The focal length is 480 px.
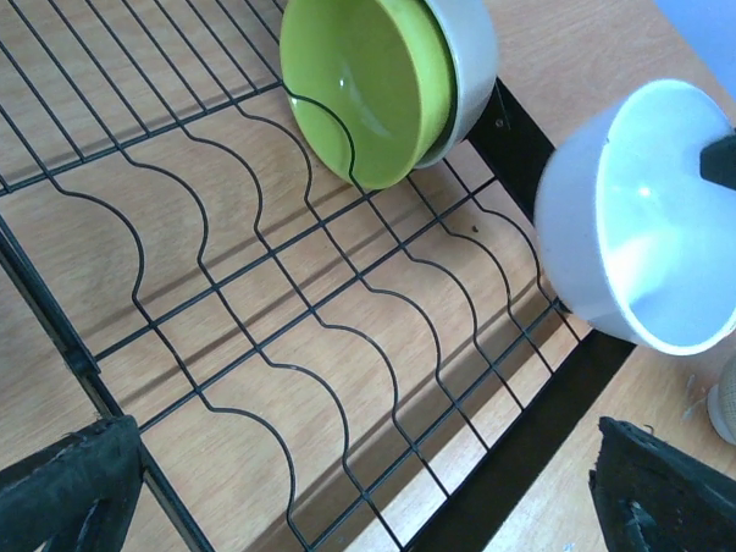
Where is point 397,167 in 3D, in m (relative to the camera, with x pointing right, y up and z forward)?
(0.017, 0.062, 0.275)

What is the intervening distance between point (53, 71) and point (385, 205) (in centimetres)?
21.0

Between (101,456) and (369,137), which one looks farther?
(369,137)

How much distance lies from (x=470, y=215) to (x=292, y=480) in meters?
0.216

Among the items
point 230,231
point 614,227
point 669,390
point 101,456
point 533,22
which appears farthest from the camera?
point 533,22

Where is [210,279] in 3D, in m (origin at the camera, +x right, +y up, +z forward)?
(-0.086, -0.002, 0.259)

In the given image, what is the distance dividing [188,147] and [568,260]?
0.220m

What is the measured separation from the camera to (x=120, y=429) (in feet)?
0.286

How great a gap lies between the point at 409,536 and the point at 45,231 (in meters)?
0.249

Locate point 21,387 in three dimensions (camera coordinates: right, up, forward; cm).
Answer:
(-15.8, -5.1, 21.4)

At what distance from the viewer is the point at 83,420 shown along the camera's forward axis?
8.60 inches

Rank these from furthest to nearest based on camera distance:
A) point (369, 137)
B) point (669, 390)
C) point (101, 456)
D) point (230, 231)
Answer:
1. point (669, 390)
2. point (369, 137)
3. point (230, 231)
4. point (101, 456)

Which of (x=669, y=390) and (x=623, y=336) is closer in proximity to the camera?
(x=623, y=336)

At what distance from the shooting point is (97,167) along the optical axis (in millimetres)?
259

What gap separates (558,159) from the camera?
19.9 cm

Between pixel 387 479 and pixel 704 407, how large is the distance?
279mm

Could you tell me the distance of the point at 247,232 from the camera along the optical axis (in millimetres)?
280

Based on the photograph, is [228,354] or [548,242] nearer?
[548,242]

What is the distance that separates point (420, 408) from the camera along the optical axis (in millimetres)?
285

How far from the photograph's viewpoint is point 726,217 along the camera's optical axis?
22.6 centimetres

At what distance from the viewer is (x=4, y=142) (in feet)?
0.802

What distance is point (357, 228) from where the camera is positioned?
309 millimetres

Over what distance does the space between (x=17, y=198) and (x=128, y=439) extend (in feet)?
0.692
